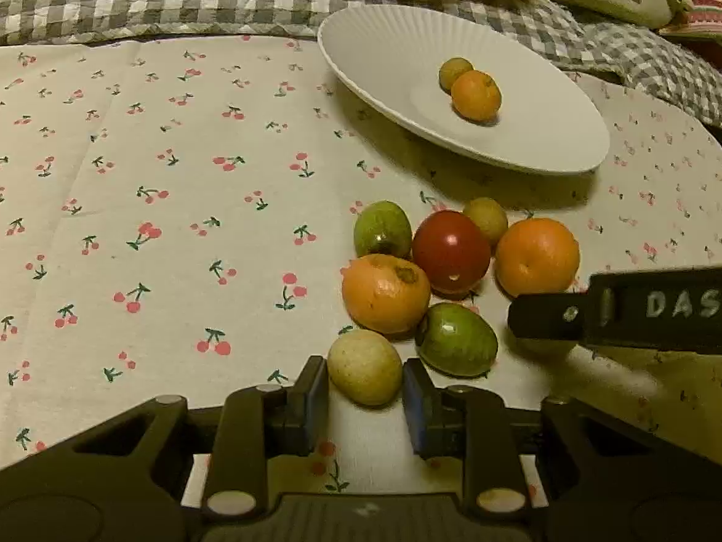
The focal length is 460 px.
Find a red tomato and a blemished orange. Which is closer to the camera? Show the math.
Red tomato: pixel (450, 251), depth ≈ 19.7 cm
Blemished orange: pixel (385, 294), depth ≈ 17.4 cm
Compare the depths: 17.4 < 19.7
Answer: blemished orange
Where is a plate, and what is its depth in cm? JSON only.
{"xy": [372, 50], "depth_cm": 30.9}
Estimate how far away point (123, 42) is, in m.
0.31
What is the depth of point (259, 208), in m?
0.23
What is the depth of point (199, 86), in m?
0.29
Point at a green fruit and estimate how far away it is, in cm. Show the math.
Location: (382, 228)
Edges: (353, 228), (411, 230)
Size in the image = √((411 - 353)² + (230 - 228)²) = 58 px
True size ≈ 2.6 cm
Distance from the camera = focal length · true size / size in the image = 460 · 2.6 / 58 = 20.6 cm
